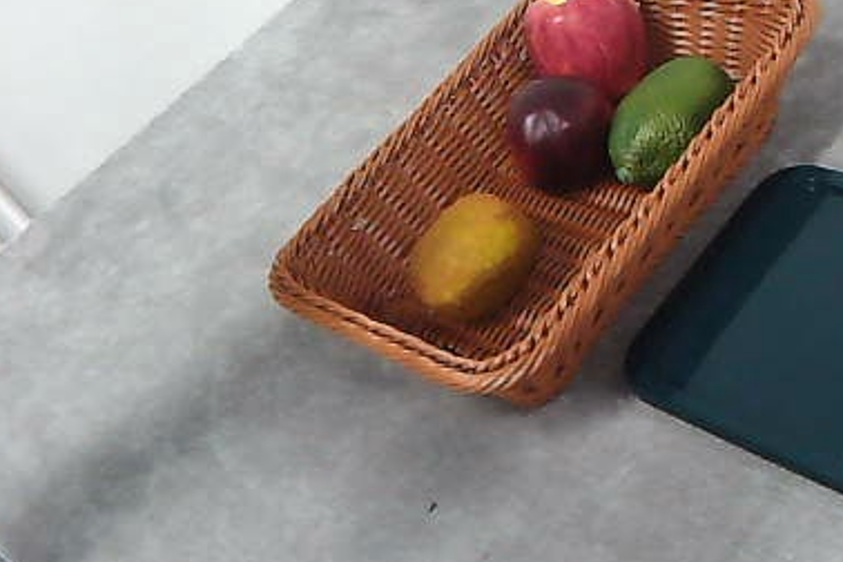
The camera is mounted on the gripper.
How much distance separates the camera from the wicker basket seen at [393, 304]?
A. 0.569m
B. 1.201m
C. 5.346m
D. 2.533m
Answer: A
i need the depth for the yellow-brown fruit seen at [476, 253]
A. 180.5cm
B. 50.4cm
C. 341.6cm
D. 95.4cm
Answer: B
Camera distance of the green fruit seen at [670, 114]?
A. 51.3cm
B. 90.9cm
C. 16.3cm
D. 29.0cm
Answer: A
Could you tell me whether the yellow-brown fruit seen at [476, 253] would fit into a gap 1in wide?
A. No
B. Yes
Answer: A
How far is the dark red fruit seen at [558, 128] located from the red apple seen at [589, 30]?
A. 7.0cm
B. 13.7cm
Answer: A
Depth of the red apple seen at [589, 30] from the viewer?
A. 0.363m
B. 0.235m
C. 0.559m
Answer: C
